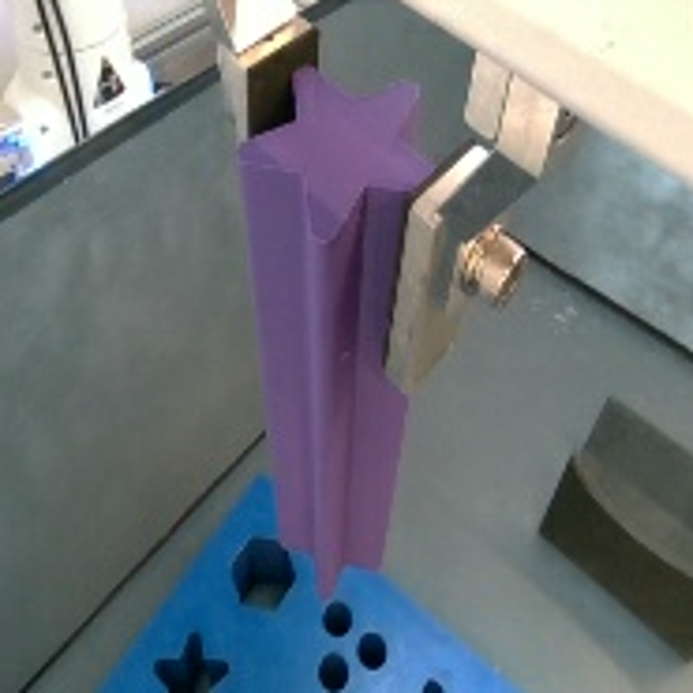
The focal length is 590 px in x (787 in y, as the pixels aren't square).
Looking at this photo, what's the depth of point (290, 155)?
Roughly 0.134 m.
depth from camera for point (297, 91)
Roughly 0.144 m.
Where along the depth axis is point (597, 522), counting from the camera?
Roughly 0.423 m.
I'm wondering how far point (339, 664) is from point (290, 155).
Roughly 0.287 m.
